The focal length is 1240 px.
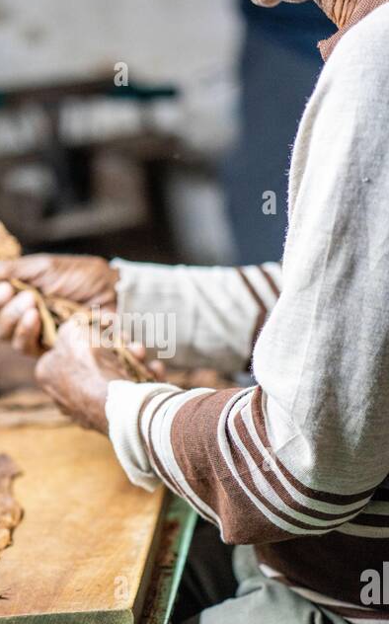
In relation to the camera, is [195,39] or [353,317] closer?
[353,317]

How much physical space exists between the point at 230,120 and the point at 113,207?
65 centimetres

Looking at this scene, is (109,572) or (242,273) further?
(242,273)

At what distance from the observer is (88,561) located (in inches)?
70.7

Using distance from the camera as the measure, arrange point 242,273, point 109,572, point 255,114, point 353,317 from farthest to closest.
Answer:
point 255,114 > point 242,273 > point 109,572 > point 353,317

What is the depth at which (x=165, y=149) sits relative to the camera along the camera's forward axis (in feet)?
18.6

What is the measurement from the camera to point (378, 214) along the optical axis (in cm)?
138

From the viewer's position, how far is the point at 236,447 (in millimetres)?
1557

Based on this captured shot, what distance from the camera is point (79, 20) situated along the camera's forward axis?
5446 mm

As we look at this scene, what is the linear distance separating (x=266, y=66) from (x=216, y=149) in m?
2.15

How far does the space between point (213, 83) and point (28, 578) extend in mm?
4054

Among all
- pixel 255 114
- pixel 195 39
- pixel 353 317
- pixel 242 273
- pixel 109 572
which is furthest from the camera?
pixel 195 39

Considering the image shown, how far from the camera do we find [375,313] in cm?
140

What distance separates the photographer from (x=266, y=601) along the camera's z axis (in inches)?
71.7

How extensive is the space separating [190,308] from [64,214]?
10.6 feet

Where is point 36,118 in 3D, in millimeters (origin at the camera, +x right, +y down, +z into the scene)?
(-703, -854, 5526)

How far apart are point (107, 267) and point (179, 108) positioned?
336 cm

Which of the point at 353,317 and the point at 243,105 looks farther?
the point at 243,105

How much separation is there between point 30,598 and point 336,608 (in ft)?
1.43

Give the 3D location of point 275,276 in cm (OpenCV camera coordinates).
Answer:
(15, -6, 227)

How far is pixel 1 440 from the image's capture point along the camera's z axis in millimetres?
2230

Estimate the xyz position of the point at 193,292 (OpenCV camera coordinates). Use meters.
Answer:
(0.00, -0.04, 2.31)

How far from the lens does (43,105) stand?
5374 millimetres
